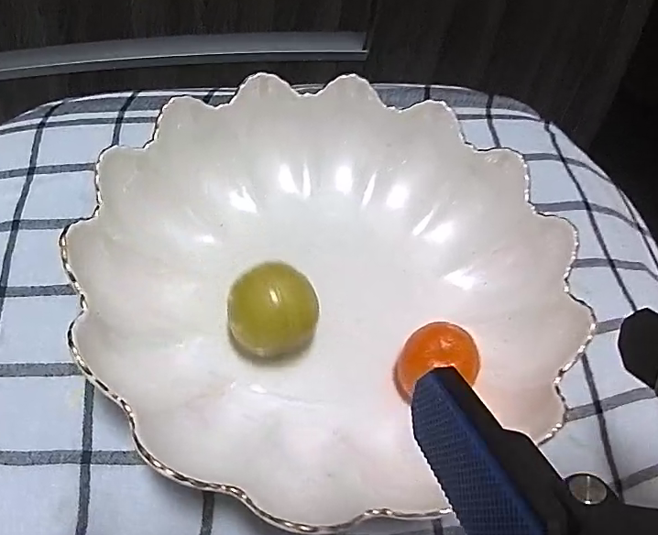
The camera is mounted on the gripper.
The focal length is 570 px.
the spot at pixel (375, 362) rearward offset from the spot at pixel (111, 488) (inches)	2.6
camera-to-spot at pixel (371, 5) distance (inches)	23.6
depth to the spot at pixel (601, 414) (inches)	12.7
